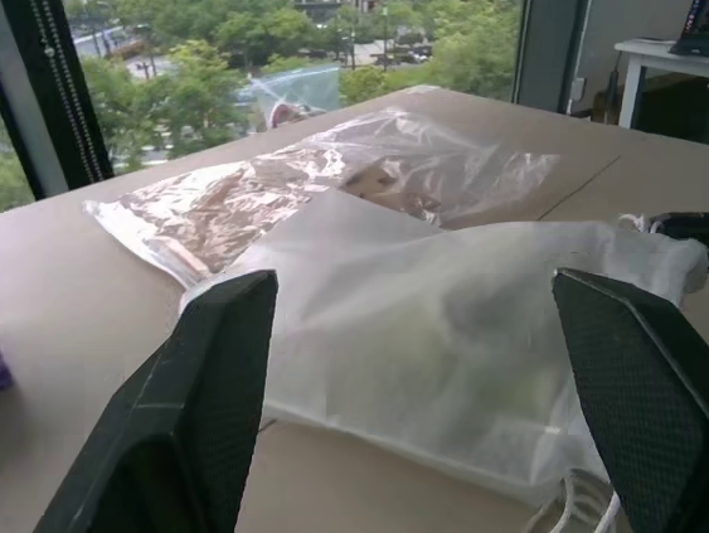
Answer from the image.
Can you tell how far the spot at column 83, row 86 is from the camera? [cm] Return JSON. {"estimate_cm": 73.9}
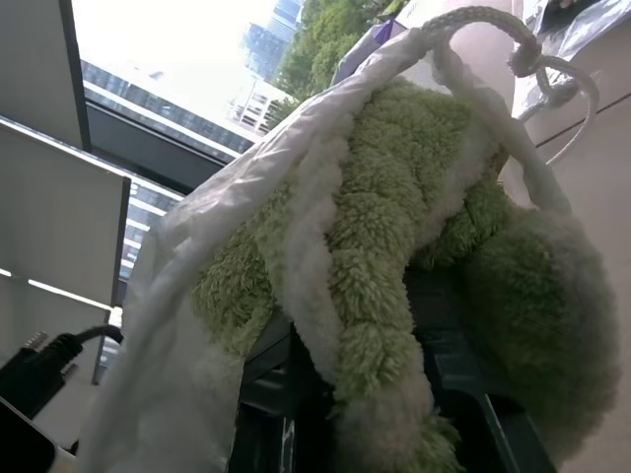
Can you tell how far the spot at column 555, row 387 is from the camera? [cm] Return JSON. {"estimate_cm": 7.3}
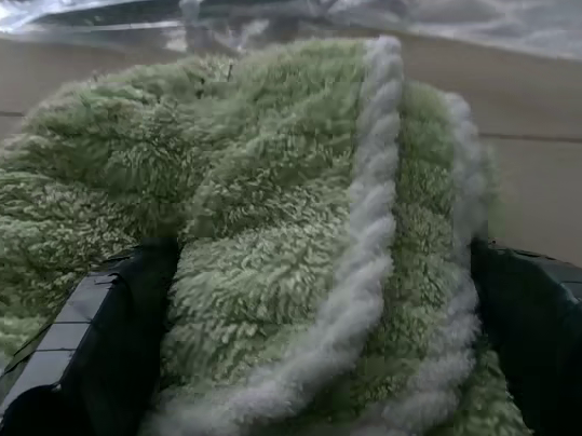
Can you tell how far the spot at column 298, row 244 is from the camera? [cm] Return JSON. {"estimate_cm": 7.6}
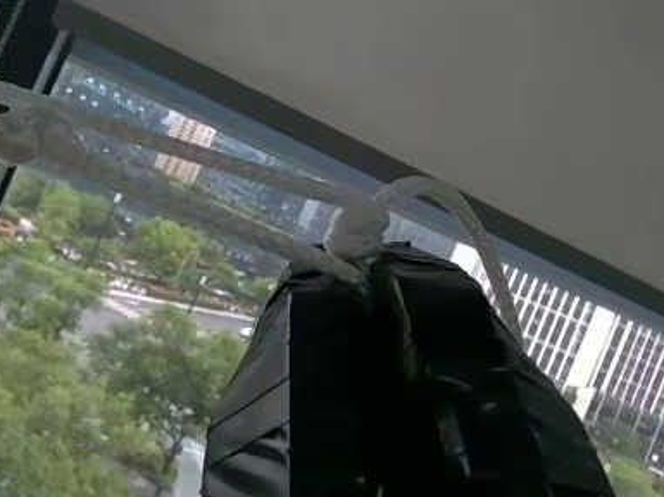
Can you tell how far the spot at column 35, row 150 is from the camera? [cm] Return JSON. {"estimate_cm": 8.4}
